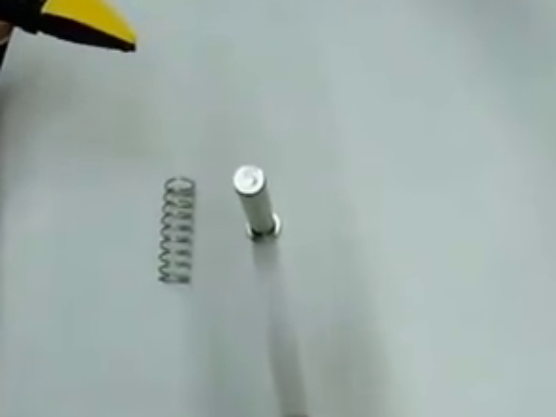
i need the depth for the loose spring at (x=173, y=231)
roughly 19.8 cm
Check which of the bare pin at (x=258, y=201) and the point at (x=355, y=239) is farther from the camera.
the point at (x=355, y=239)
Judging from the image, how far is the point at (x=372, y=248) from the bare pin at (x=258, y=201)?
roughly 6.8 cm
Depth ordering question: the point at (x=500, y=134) in front of the point at (x=160, y=8) relative to the camera? Answer yes or no.
yes
Work out how far the point at (x=372, y=248) is from the camera's viewpoint.
roughly 18.9 cm
Length of the straight line joining the point at (x=500, y=134) and the loose spring at (x=173, y=231)?
roughly 19.3 cm
What is the distance between the point at (x=355, y=239) and the point at (x=160, y=8), measured point to point?
roughly 21.7 cm
Can you tell how far the point at (x=278, y=94) is from the camera?
roughly 22.3 cm
